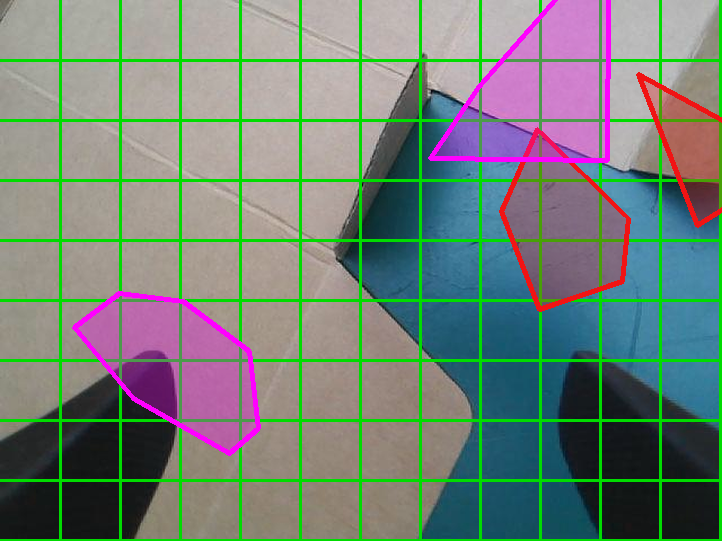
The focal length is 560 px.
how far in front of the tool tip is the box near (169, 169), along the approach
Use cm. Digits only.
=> 21.2
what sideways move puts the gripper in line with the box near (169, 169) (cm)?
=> 11.1 to the left
